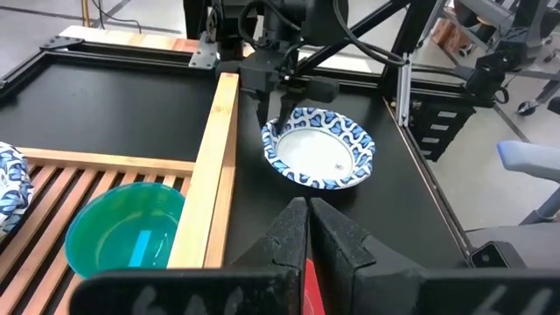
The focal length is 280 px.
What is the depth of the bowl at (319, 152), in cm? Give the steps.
True size ≈ 17.8 cm
Opposite edges: (263, 140), (373, 156)
Size in pixels = sqrt((373 - 263)^2 + (156 - 140)^2) = 111 px
Depth = focal length * true size / size in pixels = 280 * 17.8 / 111 = 44.9 cm
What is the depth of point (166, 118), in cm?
50.1
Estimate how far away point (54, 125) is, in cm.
45.1
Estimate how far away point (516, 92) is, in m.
2.81
